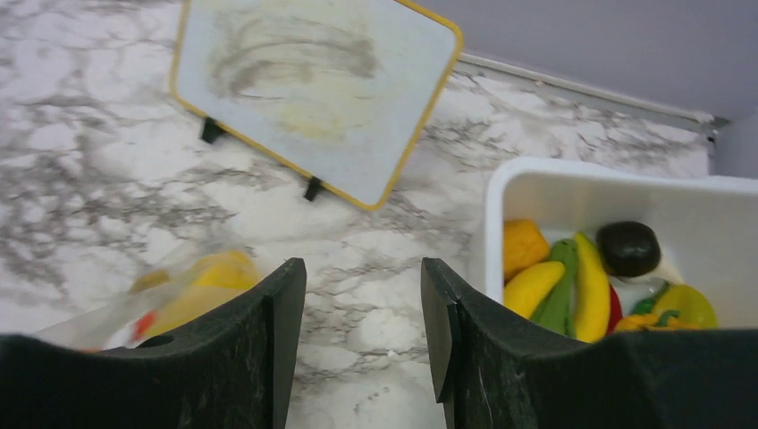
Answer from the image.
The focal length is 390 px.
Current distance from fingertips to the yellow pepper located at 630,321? 370 millimeters
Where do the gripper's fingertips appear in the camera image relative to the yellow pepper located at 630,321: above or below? above
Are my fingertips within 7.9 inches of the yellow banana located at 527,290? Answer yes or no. no
